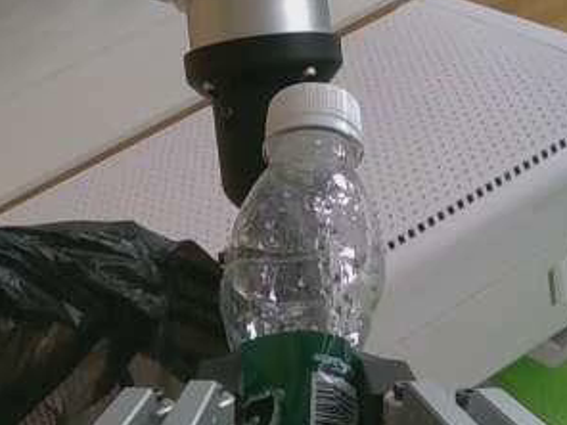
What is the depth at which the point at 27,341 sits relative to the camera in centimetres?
24.2

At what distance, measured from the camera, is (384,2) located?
4.403 feet

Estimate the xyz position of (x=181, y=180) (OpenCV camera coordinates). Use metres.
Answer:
(-0.149, -0.046, 1.084)

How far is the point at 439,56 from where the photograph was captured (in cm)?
114.1

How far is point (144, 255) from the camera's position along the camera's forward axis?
278mm

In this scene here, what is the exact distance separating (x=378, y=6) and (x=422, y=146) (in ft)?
1.53

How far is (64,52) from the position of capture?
1.61 metres

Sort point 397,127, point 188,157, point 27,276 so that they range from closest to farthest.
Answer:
point 27,276 < point 397,127 < point 188,157

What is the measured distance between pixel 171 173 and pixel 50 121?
1.235 feet

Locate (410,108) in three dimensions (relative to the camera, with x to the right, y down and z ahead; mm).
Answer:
(177, -146, 1051)

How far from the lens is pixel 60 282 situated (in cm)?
25.0

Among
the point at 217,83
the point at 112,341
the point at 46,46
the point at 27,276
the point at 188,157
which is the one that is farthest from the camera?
the point at 46,46

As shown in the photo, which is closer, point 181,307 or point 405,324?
point 181,307

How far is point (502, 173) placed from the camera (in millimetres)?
886

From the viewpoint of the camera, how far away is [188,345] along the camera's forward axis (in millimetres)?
293

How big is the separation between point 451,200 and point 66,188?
0.61 m

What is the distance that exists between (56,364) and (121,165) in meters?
0.94

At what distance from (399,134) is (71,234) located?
0.79 metres

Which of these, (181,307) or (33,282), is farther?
(181,307)

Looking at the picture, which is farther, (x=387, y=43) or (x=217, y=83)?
(x=387, y=43)

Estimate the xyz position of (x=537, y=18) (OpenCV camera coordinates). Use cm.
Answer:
(51.1, -39.3, 151.9)

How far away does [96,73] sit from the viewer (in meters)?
1.47

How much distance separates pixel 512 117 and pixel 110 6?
1.12 metres
